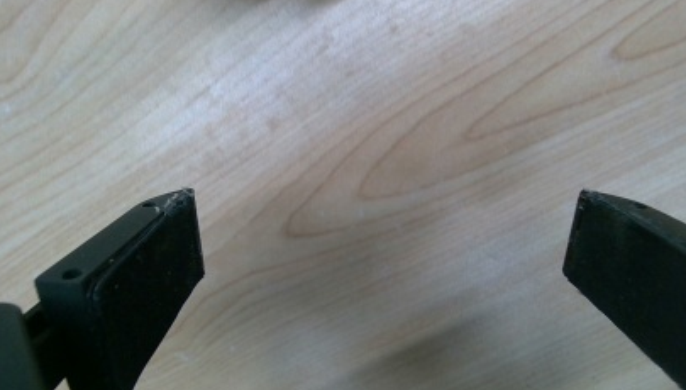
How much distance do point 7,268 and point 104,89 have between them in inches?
3.12

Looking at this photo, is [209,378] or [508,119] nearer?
[508,119]

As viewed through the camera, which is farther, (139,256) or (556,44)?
(556,44)

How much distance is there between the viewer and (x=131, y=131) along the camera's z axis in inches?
4.92

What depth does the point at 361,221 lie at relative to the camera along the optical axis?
125 mm

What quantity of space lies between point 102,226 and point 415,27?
0.127 metres

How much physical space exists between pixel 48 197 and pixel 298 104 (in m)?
0.097

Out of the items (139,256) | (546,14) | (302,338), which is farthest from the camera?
(302,338)

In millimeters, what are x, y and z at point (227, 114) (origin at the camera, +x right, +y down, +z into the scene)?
(-38, -27, 122)

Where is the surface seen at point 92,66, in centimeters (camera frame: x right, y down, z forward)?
(-8.4, -4.3, 12.2)

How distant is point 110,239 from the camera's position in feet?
0.217

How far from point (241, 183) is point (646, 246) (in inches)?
4.28

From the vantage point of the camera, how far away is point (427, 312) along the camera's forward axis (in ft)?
0.423

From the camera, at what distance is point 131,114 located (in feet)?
0.407

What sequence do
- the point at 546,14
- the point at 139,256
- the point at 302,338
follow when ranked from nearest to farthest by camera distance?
the point at 139,256 < the point at 546,14 < the point at 302,338

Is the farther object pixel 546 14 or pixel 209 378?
pixel 209 378

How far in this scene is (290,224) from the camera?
0.127m

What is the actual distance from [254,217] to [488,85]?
3.46 inches

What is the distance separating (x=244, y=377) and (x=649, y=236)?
133mm

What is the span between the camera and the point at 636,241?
0.071 metres

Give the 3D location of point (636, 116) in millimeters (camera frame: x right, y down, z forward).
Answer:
(92, -25, 114)

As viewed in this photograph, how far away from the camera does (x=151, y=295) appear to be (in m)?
0.070

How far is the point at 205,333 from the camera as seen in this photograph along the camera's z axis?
0.447 feet
